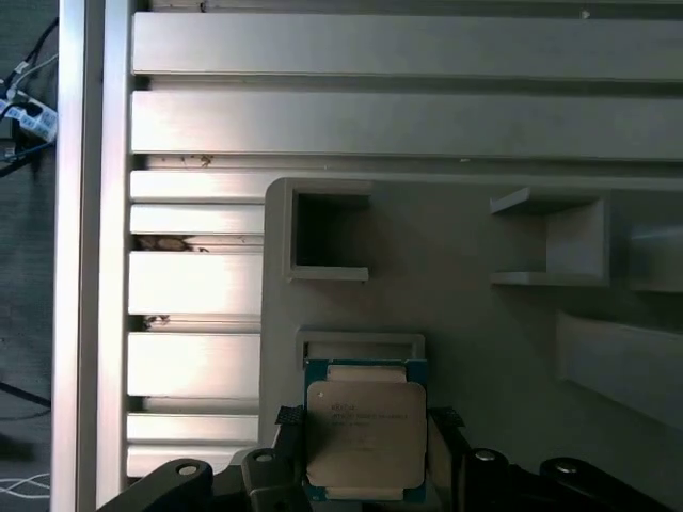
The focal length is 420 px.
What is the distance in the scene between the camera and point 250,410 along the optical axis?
20.5cm

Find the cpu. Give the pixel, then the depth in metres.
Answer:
[365, 433], 0.144 metres

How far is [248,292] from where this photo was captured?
0.20m

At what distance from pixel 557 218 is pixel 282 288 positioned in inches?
5.10

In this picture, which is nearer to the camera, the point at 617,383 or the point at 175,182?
the point at 617,383

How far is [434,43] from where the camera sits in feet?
0.68

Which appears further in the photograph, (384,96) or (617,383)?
(384,96)

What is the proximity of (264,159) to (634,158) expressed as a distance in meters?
0.18

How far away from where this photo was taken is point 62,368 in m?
0.20

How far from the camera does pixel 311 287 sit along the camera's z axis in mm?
198

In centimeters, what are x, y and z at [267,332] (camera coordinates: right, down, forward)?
(-3.5, 3.3, 19.7)

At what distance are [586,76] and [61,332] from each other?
0.29 metres

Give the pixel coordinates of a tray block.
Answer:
(361, 347)

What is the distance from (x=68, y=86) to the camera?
8.07 inches

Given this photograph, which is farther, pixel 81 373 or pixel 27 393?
pixel 27 393

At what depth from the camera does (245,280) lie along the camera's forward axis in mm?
205

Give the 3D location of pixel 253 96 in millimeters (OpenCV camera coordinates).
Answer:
(-43, -81, 206)

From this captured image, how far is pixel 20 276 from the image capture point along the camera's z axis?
1.03 meters

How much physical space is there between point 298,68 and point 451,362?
0.525 feet
